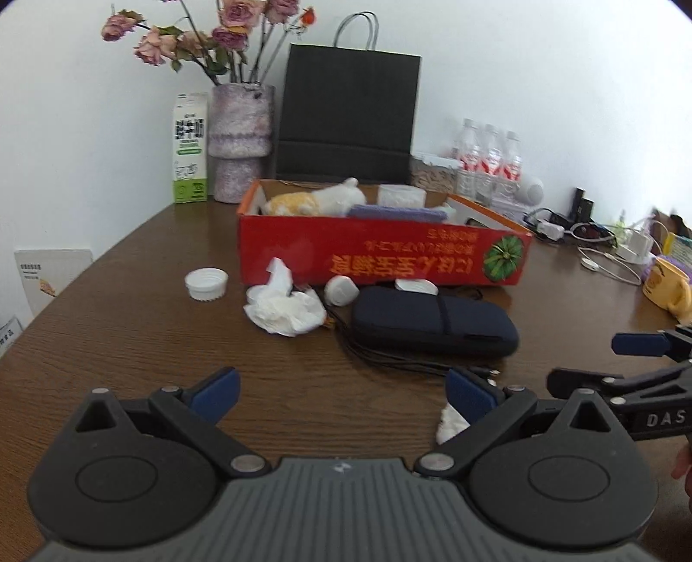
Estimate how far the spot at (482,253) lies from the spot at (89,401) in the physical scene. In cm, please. That's roughly 35.4 cm.
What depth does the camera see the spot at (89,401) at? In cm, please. Roughly 7.0 cm.
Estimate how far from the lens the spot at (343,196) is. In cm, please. Close to 39.5 cm.
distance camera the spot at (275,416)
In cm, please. 18.5 cm, roughly.
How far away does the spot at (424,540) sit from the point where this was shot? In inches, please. Maybe 1.5 in.
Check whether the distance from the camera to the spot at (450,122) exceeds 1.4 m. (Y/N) N
